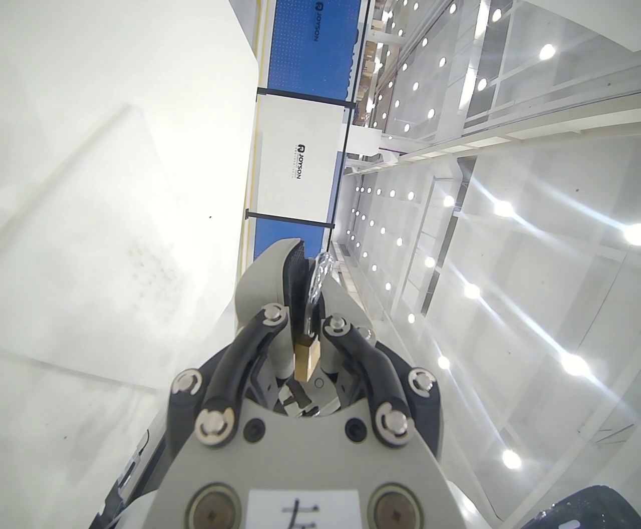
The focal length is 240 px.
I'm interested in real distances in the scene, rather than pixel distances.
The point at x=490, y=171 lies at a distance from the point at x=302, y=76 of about 8.6 m.
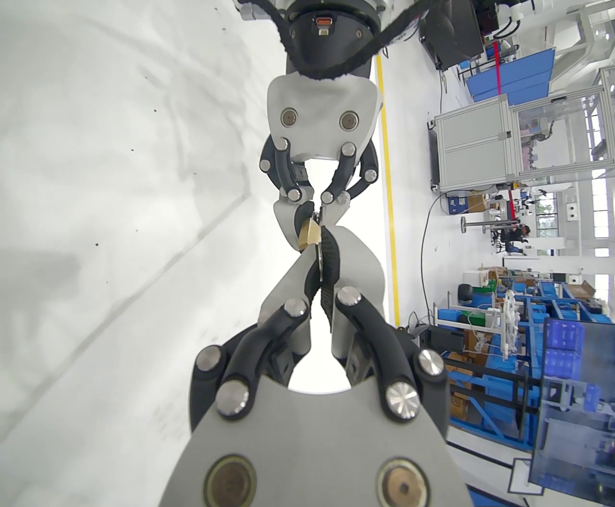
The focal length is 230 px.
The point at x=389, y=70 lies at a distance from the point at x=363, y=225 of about 2.4 m.
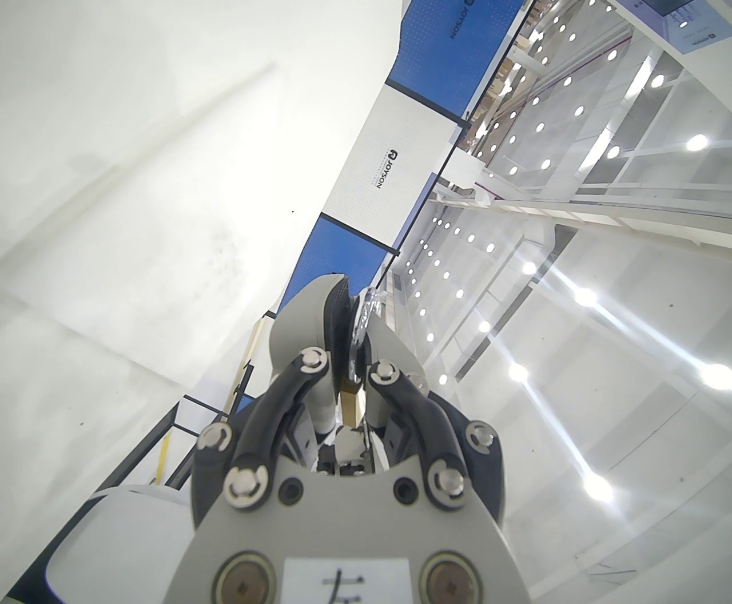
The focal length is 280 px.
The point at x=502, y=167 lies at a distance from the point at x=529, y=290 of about 5.7 m.
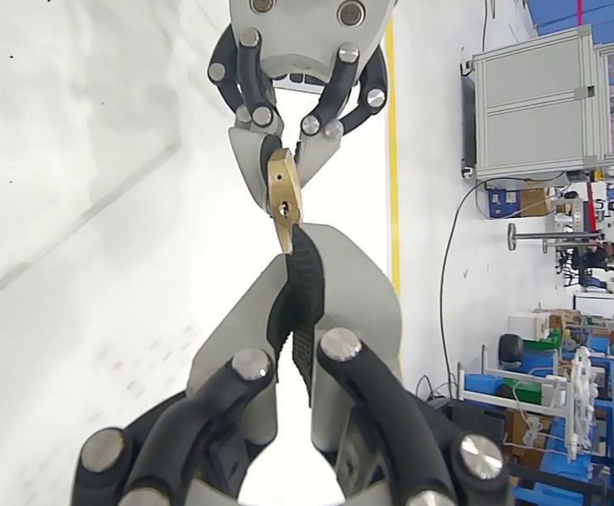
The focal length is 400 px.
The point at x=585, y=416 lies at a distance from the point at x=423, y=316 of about 1.4 m.
